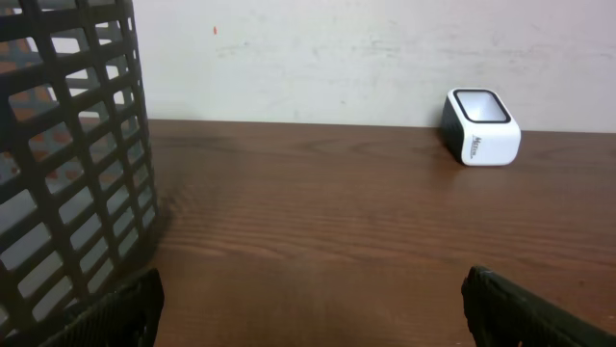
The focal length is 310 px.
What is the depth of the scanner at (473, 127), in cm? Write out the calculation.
Physical size ≈ 12.9 cm
Opposite edges: (439, 127), (519, 127)
Size in the image = 519 - 439 = 80 px
Distance from the camera = focal length * physical size / size in the image = 310 * 12.9 / 80 = 50.0 cm
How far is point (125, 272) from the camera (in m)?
0.27
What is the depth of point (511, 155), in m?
0.47
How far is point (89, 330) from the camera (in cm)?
6.6
